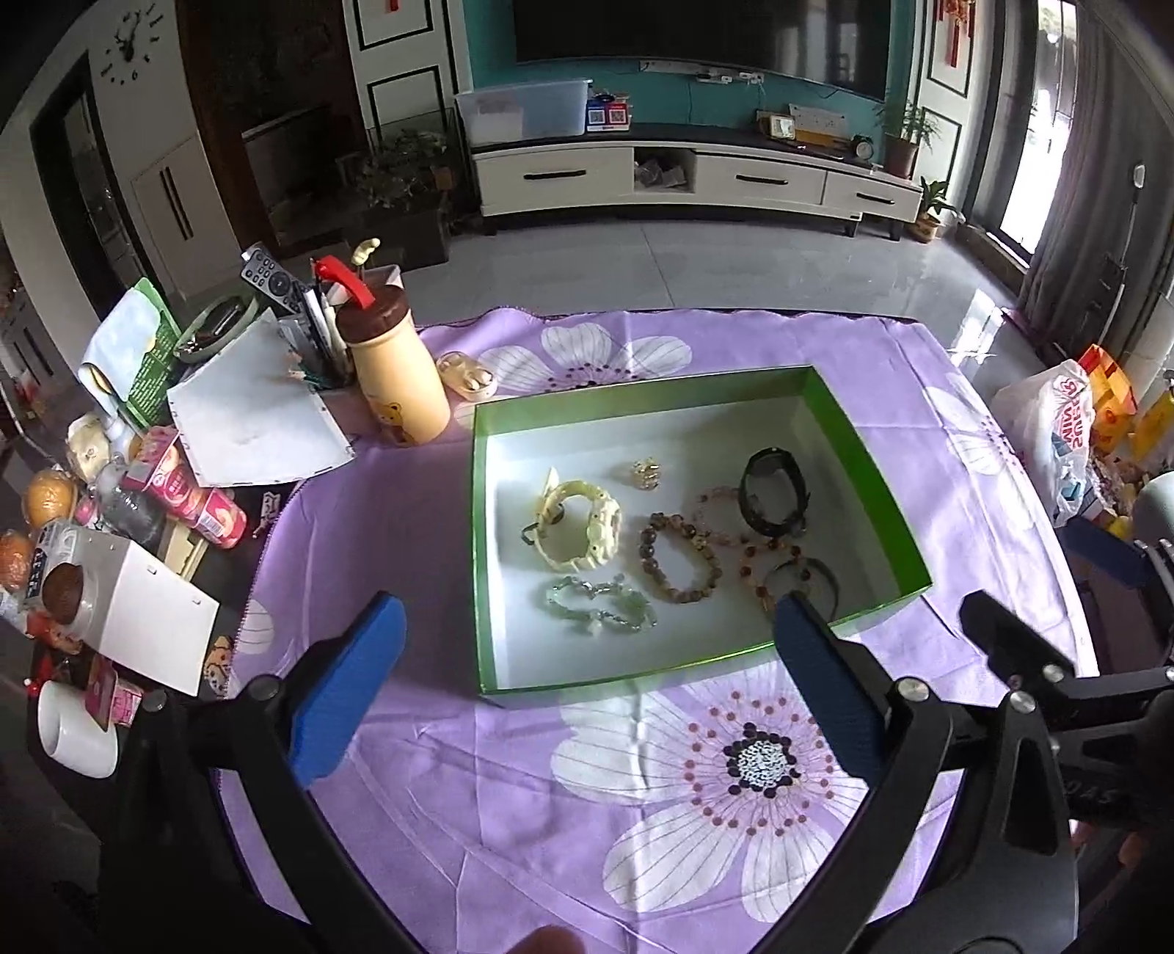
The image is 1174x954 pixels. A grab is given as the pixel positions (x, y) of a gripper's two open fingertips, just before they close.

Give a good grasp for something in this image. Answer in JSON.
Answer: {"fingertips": [[531, 515], [629, 540]]}

